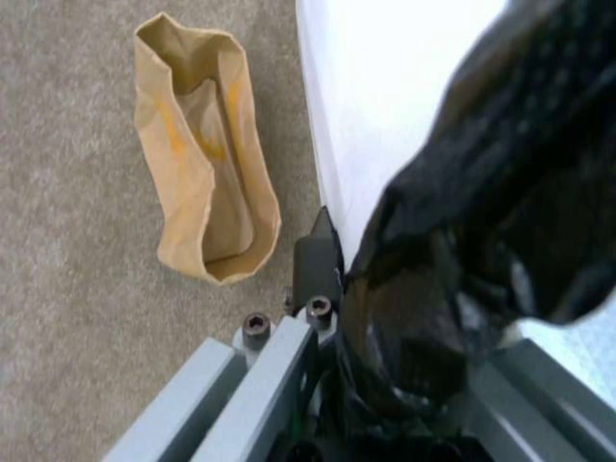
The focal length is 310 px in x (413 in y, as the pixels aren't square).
how far away is the spot at pixel column 56, row 66 from the spot at pixel column 172, row 202
1. 22.4 cm
2. 14.2 cm
3. 8.9 cm
2.
What is the depth value of the spot at pixel column 192, row 255?
1. 37.0 cm
2. 23.6 cm
2.
The spot at pixel column 274, row 99 or the spot at pixel column 79, row 212, which one's closer?
1. the spot at pixel column 79, row 212
2. the spot at pixel column 274, row 99
1.
depth of the spot at pixel column 255, row 240
1. 30.2 cm
2. 16.0 cm
1.
Please report the distance between the lens and the spot at pixel column 172, row 202.
1. 60.0 cm
2. 6.8 cm
3. 29.1 cm
4. 14.1 cm
3.
